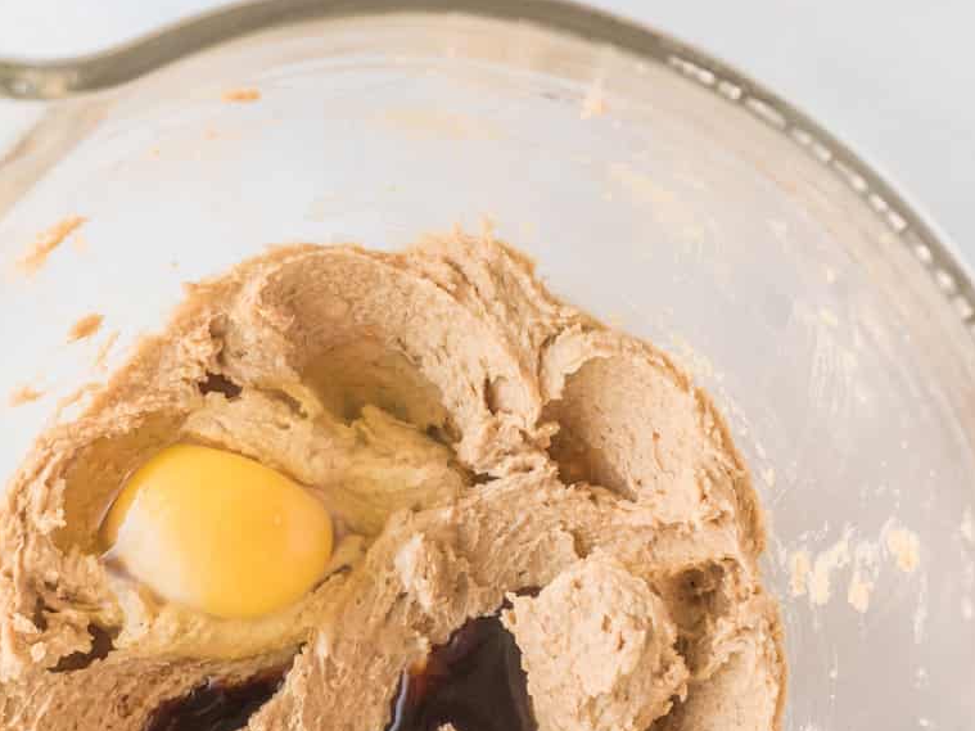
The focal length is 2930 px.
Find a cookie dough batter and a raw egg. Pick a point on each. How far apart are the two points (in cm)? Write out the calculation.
Cookie dough batter: pixel (420, 554), depth ~ 50.1 cm
Raw egg: pixel (217, 533), depth ~ 50.0 cm
Gap across the image ~ 3.5 cm
Depth gap = 50.1 - 50.0 = 0.1 cm
Distance = sqrt(gap across the image**2 + depth gap**2) = sqrt(3.5**2 + 0.1**2) = 3.5 cm
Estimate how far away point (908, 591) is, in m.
0.515
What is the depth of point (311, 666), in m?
0.502
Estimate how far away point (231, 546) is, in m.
0.500
